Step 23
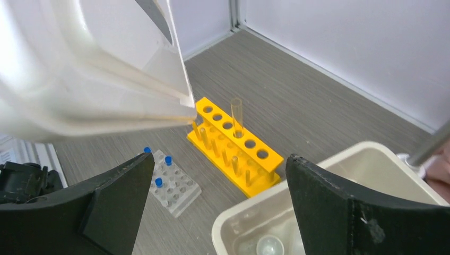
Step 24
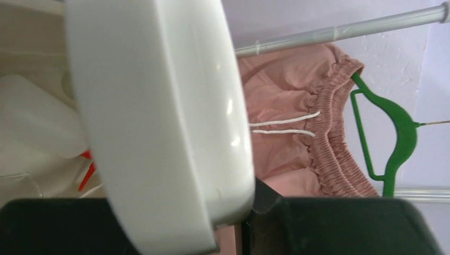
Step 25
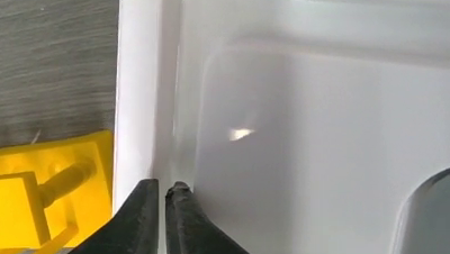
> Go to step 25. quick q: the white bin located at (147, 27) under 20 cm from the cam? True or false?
true
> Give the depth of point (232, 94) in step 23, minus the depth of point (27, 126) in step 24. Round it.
41 cm
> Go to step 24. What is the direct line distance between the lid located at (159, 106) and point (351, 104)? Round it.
41 cm
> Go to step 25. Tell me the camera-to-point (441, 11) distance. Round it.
12 cm
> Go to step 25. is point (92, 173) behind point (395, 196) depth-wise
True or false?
true
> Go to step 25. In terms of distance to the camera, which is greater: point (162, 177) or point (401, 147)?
point (162, 177)
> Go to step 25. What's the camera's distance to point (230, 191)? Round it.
14 cm
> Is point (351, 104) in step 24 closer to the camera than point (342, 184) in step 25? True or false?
false
